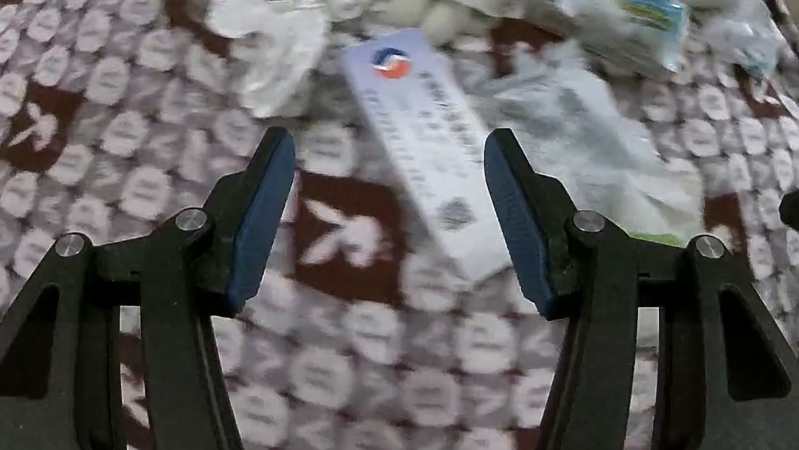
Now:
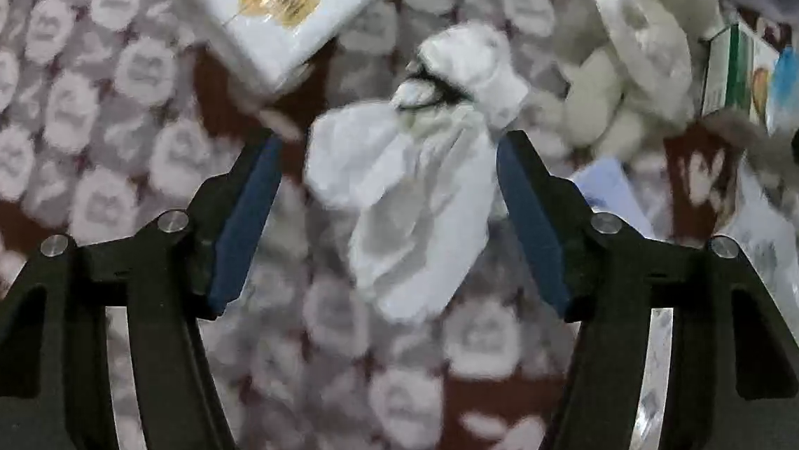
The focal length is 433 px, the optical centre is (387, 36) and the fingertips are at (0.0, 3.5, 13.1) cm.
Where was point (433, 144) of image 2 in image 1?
[288, 16]
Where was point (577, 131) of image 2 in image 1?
[402, 21]
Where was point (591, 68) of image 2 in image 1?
out of view
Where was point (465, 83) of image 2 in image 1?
out of view
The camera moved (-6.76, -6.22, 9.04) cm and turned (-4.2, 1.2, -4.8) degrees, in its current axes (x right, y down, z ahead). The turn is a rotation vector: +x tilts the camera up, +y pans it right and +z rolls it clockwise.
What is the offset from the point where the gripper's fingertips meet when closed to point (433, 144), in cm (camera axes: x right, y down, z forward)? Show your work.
Match in image 1: (288, 16)
Lens distortion: small
Corrected for the turn = (288, 16) rotated by (4.2, -1.2, 4.8) degrees = (281, -25)
Disparity in y = -25 - 144 = -169 px
Pixels from centre = -25 - 36 = -61 px
Depth = (focal length · move down - pixels from centre · move ahead) / disparity = (433 · (-6.22) - (-61) · 9.04) / (-169) = (-2693.26 - (-551.44)) / (-169) = -2141.82 / (-169) = 12.7 cm
Right of the camera = (x - centre x) · depth / focal length = (433 - 387) · 12.7 / 433 = 1.3 cm
Down from the camera = (y - centre y) · depth / focal length = (144 - 36) · 12.7 / 433 = 3.2 cm
From the fingertips = (right, down, depth) - fingertips = (1.3, 3.2, 12.7) - (0.0, 3.5, 13.1) = (1.3, -0.3, -0.4) cm
Between the fingers? yes
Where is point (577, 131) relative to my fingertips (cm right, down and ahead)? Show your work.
Match in image 1: (402, 21)
Lens distortion: too large to triangulate
Depth by eye ≈ 14.9 cm
Right of the camera ≈ 7.2 cm
Down from the camera ≈ 3.6 cm
From the fingertips = (right, down, depth) - fingertips = (7.2, 3.6, 14.9) - (0.0, 3.5, 13.1) = (7.2, 0.1, 1.8) cm
Between the fingers? no
